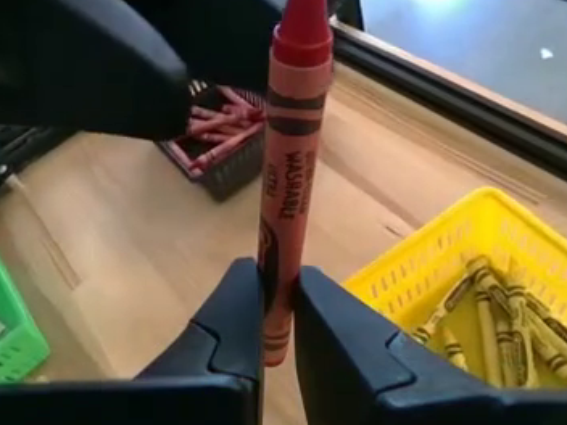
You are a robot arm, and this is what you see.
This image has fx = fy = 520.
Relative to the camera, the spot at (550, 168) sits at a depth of 38.1 centimetres.
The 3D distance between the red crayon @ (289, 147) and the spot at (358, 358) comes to 3.1 centimetres.
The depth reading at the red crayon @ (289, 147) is 7.7 centimetres.
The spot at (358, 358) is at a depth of 6.9 centimetres.
